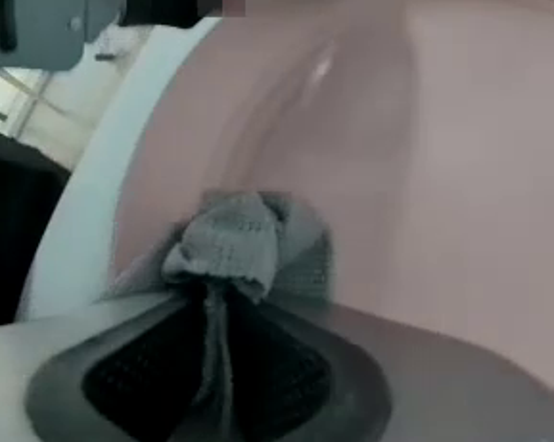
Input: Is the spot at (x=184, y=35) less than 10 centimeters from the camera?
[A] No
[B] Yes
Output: [A] No
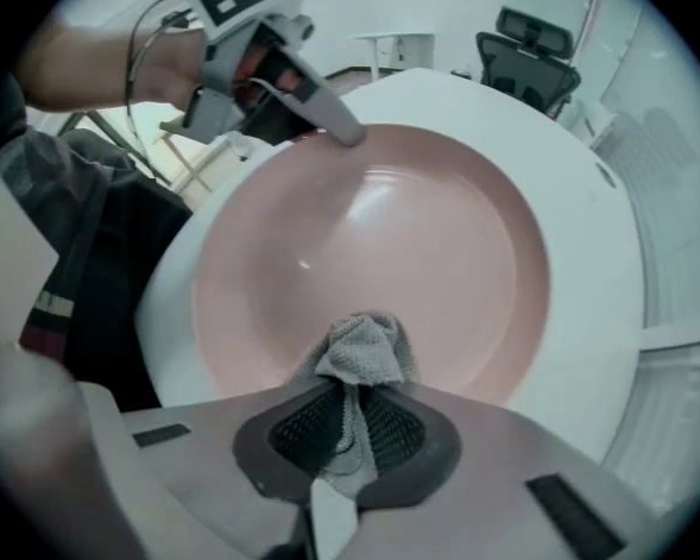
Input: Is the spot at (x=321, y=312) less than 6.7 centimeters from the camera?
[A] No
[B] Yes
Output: [A] No
